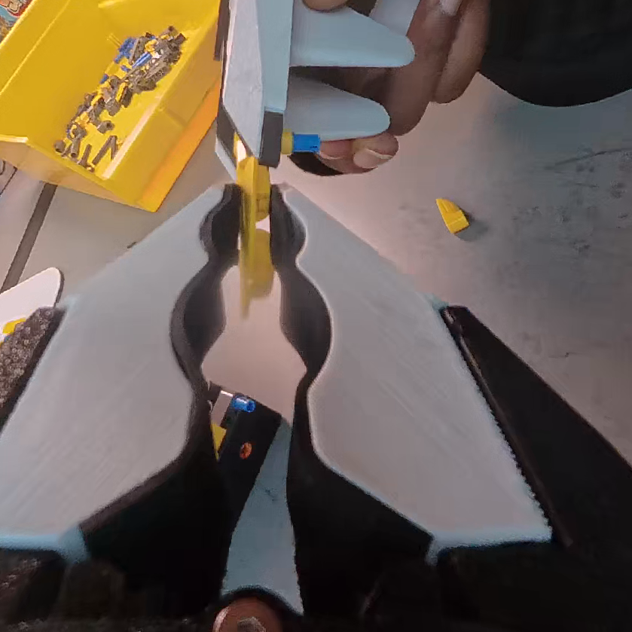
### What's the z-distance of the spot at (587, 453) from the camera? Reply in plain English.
The estimated depth of the spot at (587, 453) from the camera is 7.9 cm.

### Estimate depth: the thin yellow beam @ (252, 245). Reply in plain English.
The thin yellow beam @ (252, 245) appears at a camera distance of 13.6 cm.

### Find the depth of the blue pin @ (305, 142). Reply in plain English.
From the lens, the blue pin @ (305, 142) is about 16.9 cm away.

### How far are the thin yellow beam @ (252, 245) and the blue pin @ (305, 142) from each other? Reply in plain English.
Taking depth into account, the thin yellow beam @ (252, 245) and the blue pin @ (305, 142) are 4.9 cm apart.

